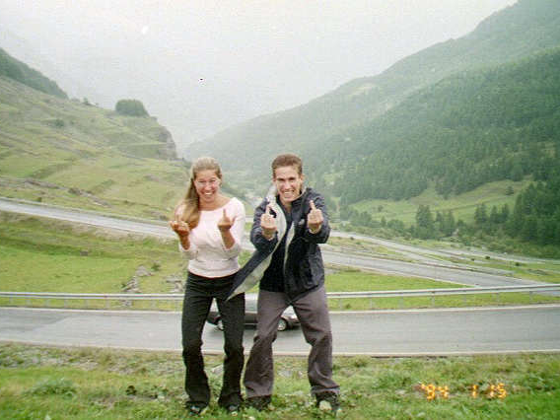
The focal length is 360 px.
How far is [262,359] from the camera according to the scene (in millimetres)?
4303

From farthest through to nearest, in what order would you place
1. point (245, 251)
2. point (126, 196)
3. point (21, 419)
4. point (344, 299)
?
1. point (126, 196)
2. point (245, 251)
3. point (344, 299)
4. point (21, 419)

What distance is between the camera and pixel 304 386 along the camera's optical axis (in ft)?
18.6

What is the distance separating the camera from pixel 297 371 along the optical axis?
8.99m

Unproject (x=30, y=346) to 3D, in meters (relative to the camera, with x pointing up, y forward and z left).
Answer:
(-4.77, 12.39, 8.73)

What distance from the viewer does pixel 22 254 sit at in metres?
32.1

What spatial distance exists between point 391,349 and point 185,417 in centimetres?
990

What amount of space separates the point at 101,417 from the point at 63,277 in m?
28.0

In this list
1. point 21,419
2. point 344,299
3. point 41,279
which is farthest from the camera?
point 41,279

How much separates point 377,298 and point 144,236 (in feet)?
85.9

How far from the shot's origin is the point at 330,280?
2990 cm

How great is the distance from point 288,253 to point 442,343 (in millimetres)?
10997

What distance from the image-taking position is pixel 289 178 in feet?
13.6

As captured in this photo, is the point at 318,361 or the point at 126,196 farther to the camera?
the point at 126,196

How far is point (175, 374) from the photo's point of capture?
8.02m

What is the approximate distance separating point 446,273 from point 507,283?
305 inches

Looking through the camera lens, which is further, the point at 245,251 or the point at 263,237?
the point at 245,251

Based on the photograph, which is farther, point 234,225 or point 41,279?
point 41,279

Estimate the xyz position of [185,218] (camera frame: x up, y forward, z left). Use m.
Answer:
(-0.10, 4.13, 1.09)

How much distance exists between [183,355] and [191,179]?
6.78 feet

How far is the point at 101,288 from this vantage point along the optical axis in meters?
25.3

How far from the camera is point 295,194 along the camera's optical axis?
422cm

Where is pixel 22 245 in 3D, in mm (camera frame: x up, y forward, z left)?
(-3468, 34070, 24787)
